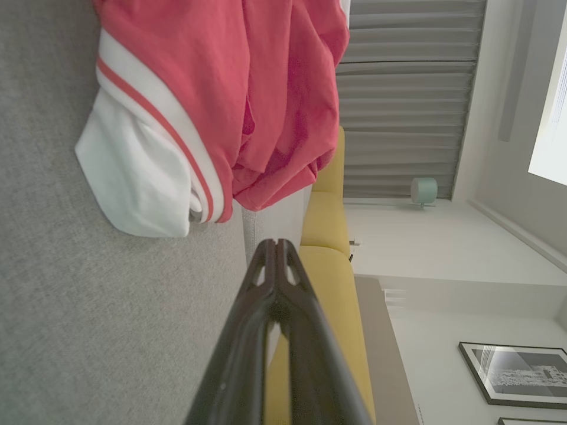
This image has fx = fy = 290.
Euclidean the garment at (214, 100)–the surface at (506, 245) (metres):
3.02
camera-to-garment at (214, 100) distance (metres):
0.14
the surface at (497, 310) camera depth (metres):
2.00
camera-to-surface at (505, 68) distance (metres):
3.05
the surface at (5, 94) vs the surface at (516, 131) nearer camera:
surface at (5, 94)
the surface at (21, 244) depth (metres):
0.11
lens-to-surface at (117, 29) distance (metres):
0.11
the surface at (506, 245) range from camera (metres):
2.45
